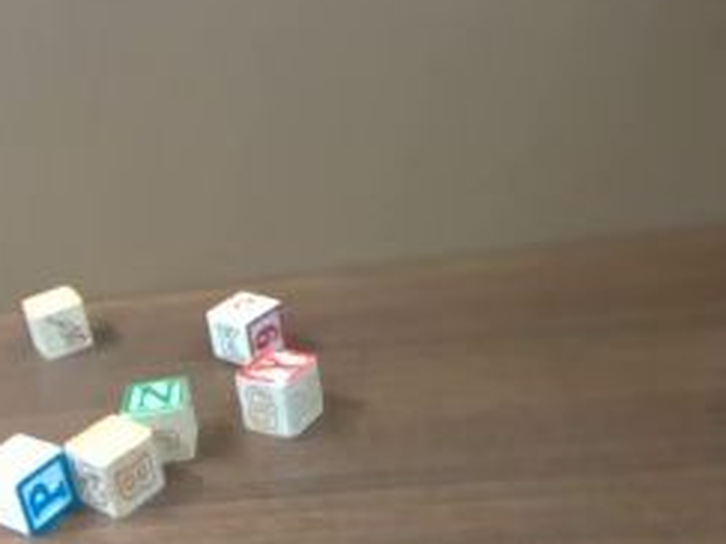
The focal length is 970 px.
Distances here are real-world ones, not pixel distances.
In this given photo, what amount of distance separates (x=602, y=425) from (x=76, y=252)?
36.3cm

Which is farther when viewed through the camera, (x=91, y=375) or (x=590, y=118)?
(x=590, y=118)

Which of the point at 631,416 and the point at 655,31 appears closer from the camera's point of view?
the point at 631,416

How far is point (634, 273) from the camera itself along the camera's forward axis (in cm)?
58.4

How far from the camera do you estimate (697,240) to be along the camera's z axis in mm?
618

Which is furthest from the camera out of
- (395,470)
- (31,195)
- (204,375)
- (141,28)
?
(31,195)

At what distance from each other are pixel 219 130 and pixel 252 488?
256 millimetres

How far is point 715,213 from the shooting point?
25.03 inches

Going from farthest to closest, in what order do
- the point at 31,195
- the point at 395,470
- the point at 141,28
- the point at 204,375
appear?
the point at 31,195, the point at 141,28, the point at 204,375, the point at 395,470

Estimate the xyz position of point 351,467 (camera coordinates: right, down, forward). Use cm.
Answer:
(-0.6, 8.8, 43.6)

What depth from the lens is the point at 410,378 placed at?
1.651ft

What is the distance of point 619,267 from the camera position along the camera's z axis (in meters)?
0.595

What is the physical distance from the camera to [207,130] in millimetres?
602

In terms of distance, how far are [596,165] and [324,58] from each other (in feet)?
0.602

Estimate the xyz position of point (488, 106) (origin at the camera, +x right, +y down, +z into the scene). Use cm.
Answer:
(7.6, -10.1, 60.1)

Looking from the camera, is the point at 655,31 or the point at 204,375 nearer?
the point at 204,375

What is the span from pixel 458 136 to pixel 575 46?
0.282ft

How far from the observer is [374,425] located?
1.527ft

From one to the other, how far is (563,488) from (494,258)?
0.240 meters

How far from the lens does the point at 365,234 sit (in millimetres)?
635

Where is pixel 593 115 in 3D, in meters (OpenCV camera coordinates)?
(0.140, -0.096, 0.605)

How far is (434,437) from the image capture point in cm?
45.2

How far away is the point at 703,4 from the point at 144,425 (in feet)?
1.311
